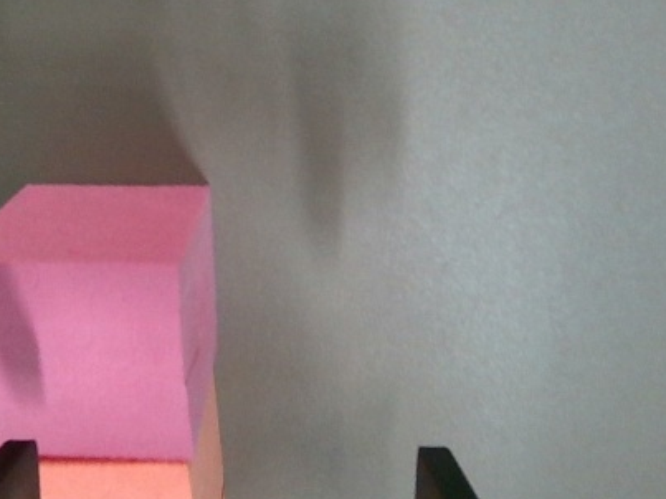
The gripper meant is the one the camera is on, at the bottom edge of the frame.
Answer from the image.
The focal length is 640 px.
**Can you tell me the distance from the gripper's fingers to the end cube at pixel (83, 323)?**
5.5 cm

